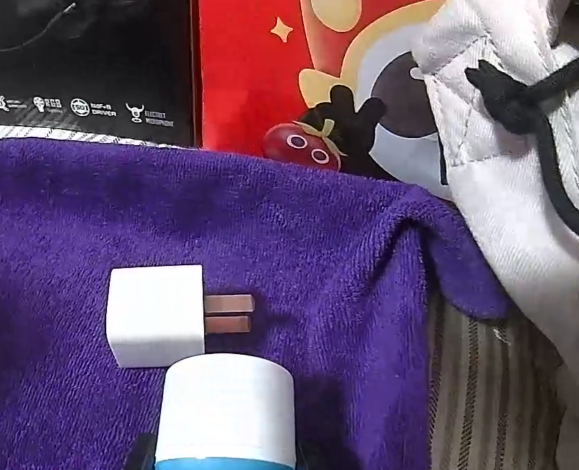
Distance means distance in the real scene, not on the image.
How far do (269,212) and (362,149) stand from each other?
47 mm

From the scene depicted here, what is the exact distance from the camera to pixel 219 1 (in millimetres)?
149

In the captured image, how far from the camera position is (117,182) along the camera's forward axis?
0.507 feet

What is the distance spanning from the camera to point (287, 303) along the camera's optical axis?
0.15 meters

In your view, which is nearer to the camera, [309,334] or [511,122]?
[511,122]

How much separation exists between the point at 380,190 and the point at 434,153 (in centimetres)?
3.2

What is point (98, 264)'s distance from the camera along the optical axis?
152 mm

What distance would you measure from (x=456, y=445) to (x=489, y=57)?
12.3 centimetres

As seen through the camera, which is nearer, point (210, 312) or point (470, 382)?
point (210, 312)

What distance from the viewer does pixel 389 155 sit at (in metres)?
0.16

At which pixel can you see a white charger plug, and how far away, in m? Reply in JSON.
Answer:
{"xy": [155, 316], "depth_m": 0.114}

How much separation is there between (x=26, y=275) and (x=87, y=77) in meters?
0.11

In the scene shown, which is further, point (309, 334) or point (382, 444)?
point (309, 334)

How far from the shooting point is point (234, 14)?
14.9 cm

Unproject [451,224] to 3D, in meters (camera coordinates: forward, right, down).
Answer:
(0.134, 0.053, -0.006)

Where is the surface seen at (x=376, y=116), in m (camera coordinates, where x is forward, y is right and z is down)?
(0.154, 0.033, -0.045)

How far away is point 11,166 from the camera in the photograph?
0.502ft

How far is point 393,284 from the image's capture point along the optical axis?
132 millimetres
